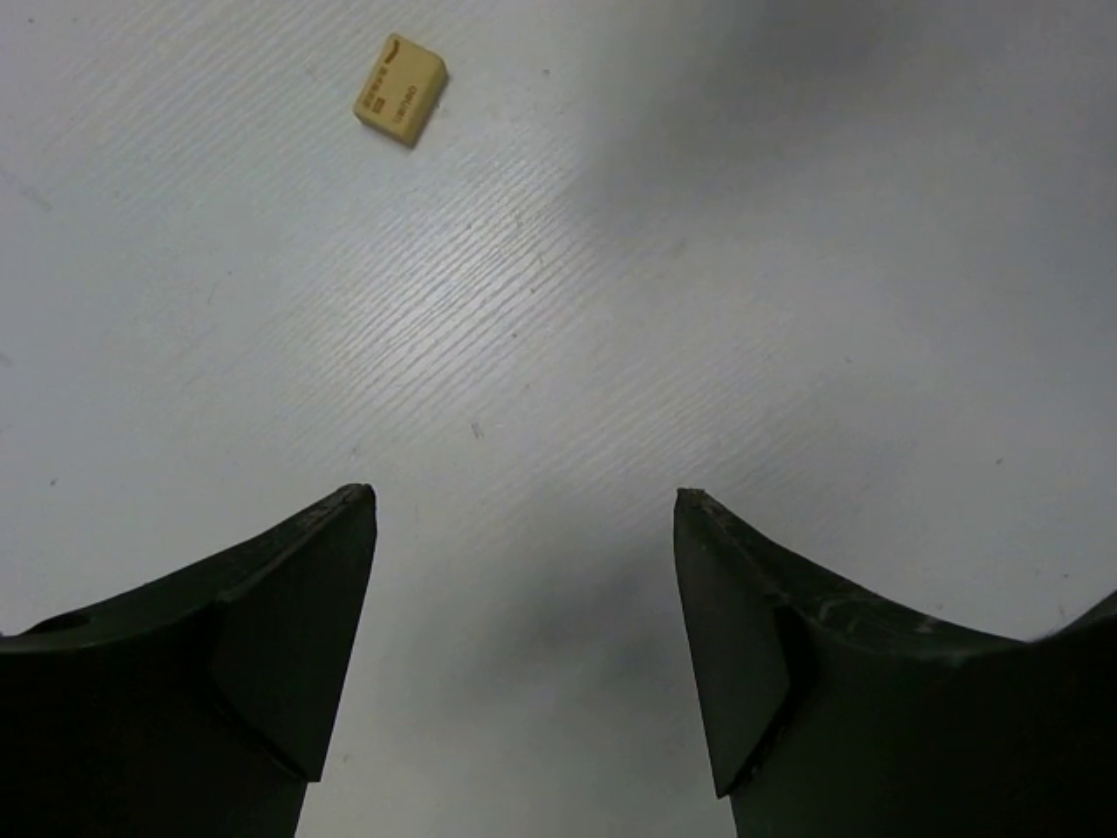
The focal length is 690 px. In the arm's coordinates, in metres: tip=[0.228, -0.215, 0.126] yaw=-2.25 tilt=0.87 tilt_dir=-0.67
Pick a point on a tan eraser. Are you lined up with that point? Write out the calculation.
Tan eraser: pixel (397, 100)
Spot straight below the gripper: (535, 465)
Error right in the image ≈ -0.050 m
Error up in the image ≈ 0.134 m
Image right, in the arm's axes = (cos(yaw), sin(yaw)) = (cos(-2.25), sin(-2.25)) = (-0.628, -0.778)
Image up, in the arm's axes = (-sin(yaw), cos(yaw)) = (0.778, -0.628)
Move = error right × image right + error up × image up = -0.050 × (-0.628, -0.778) + 0.134 × (0.778, -0.628) = (0.136, -0.045) m
Goal = tip + move = (0.228, -0.215) + (0.136, -0.045) = (0.364, -0.260) m
Distance to move = √(0.136² + (-0.045)²) = 0.143 m
Lined up (within 0.02 m)? 0.143 ≥ 0.02, so no
